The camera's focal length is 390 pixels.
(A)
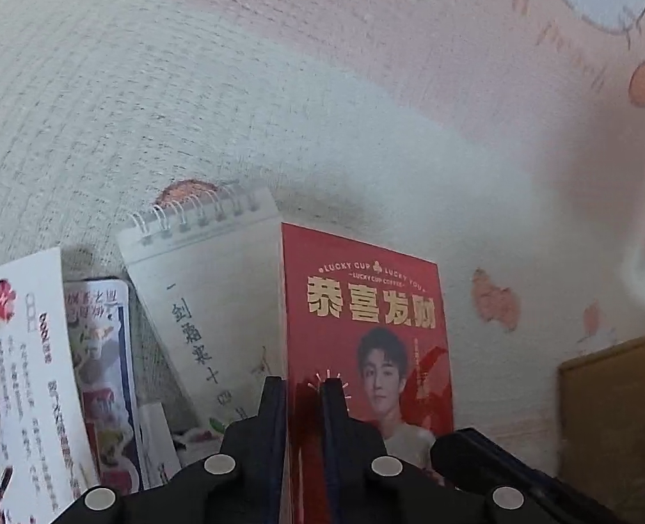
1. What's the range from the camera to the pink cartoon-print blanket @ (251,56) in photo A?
20.7 centimeters.
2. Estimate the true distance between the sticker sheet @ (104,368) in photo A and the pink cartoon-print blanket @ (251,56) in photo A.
18.4 centimeters.
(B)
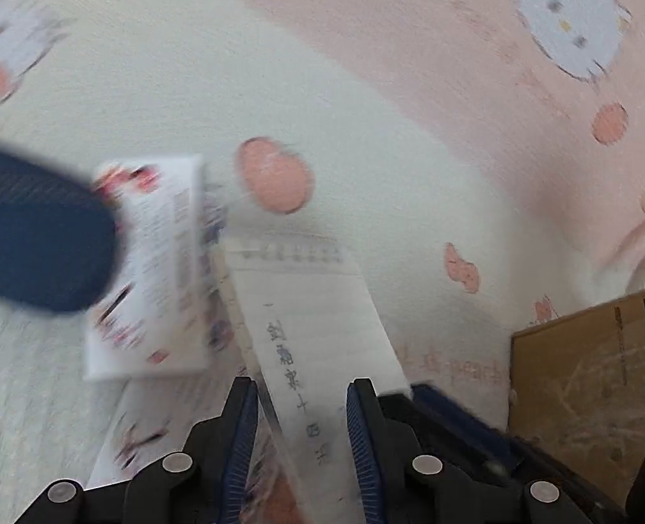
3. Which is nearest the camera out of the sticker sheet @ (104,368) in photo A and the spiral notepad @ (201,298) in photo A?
The sticker sheet.
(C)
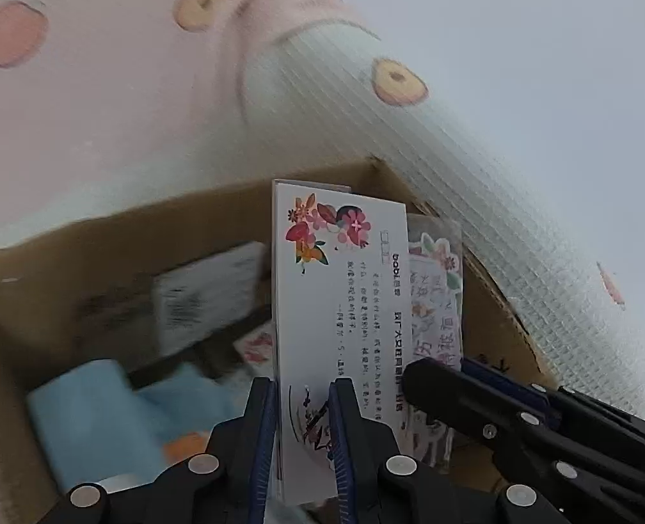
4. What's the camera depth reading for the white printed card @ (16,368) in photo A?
10.0 centimeters.
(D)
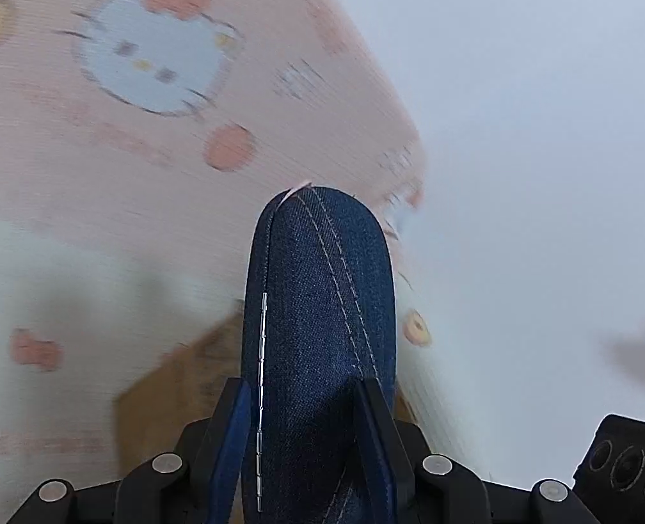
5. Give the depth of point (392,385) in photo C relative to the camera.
14.0 centimeters.
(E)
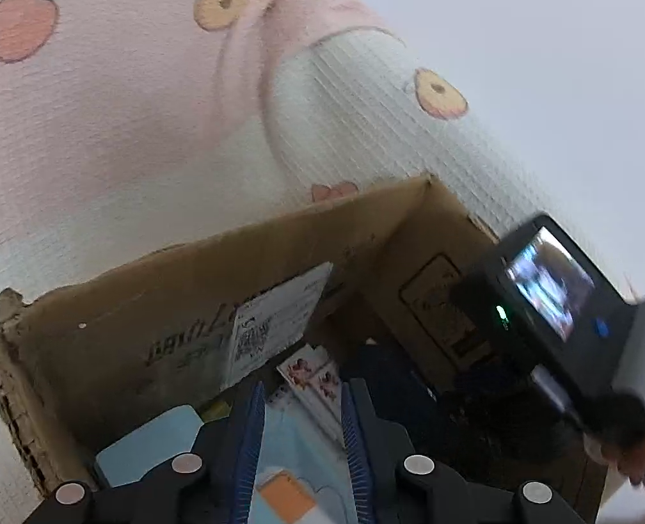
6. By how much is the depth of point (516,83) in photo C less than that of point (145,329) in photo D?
9.2 centimeters.
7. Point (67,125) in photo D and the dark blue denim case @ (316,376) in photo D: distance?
38.9 centimeters.
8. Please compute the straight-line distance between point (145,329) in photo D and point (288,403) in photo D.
37.1 centimeters.
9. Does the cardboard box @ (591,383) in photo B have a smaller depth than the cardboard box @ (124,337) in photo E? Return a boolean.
False
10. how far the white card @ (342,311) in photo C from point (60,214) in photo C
33.9 centimeters.
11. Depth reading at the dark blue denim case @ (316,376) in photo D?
11.5 centimeters.
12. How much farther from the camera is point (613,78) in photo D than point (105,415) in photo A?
40.7 centimeters.
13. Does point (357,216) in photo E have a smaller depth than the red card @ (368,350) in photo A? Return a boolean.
False
